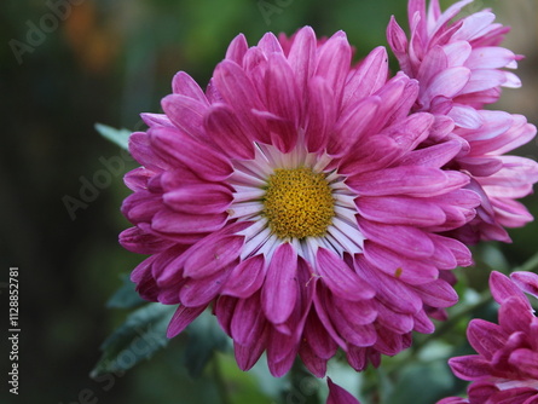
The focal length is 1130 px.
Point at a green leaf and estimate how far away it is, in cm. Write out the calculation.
Position in the image: (134, 339)
Opposite edges: (91, 376), (173, 306)
Span in the image = √((173 − 91)² + (376 − 306)²) = 108 px
Actual span ≈ 2.4 cm
Depth = focal length × actual span / span in the image = 1130 × 2.4 / 108 = 25.1 cm
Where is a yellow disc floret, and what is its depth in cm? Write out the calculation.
Position in the image: (298, 203)
Opposite edges: (281, 168), (314, 236)
Span in the image = √((314 − 281)² + (236 − 168)²) = 76 px
Actual span ≈ 1.5 cm
Depth = focal length × actual span / span in the image = 1130 × 1.5 / 76 = 22.3 cm
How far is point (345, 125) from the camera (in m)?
0.205
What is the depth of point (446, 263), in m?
0.204
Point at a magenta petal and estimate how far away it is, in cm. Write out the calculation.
Position in the image: (406, 182)
Opposite edges: (347, 183), (468, 180)
Span in the image = √((468 − 347)² + (183 − 180)²) = 121 px
Actual span ≈ 2.2 cm
Depth = focal length × actual span / span in the image = 1130 × 2.2 / 121 = 20.5 cm
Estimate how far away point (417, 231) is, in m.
0.206
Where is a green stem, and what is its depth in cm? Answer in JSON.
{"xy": [522, 267], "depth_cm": 26.2}
